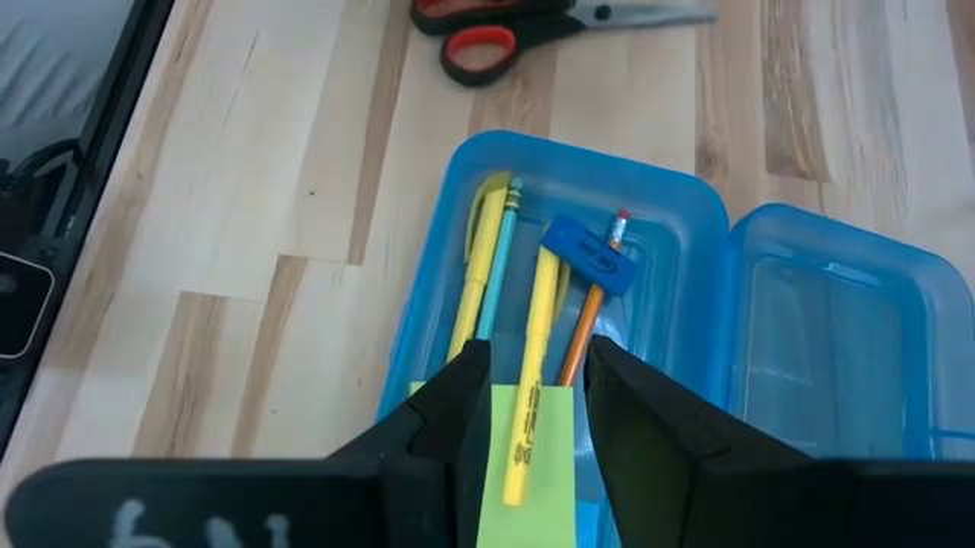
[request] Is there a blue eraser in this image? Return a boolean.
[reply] true
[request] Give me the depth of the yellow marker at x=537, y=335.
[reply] approx. 240 mm
